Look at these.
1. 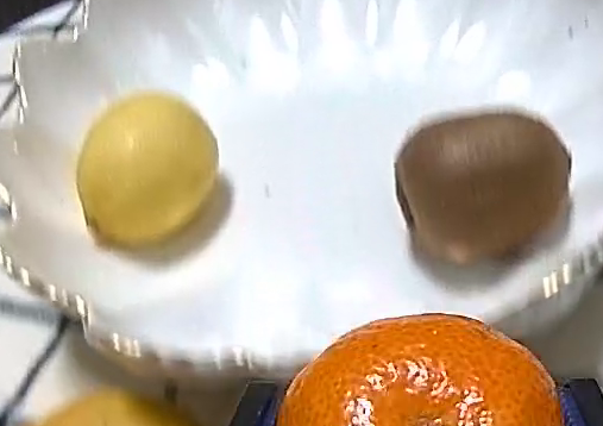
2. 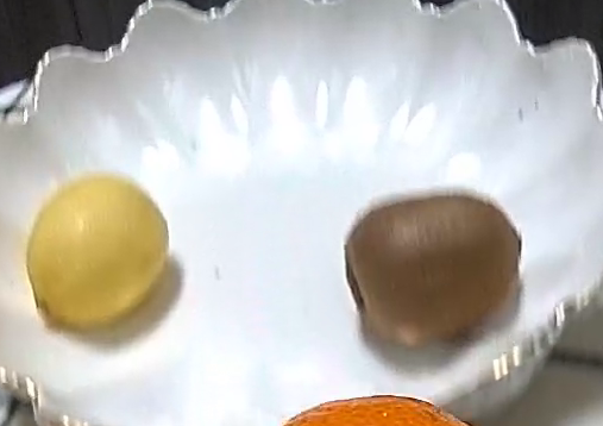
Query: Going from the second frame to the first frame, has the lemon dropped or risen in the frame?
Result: Risen.
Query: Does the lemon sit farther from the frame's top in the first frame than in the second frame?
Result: No.
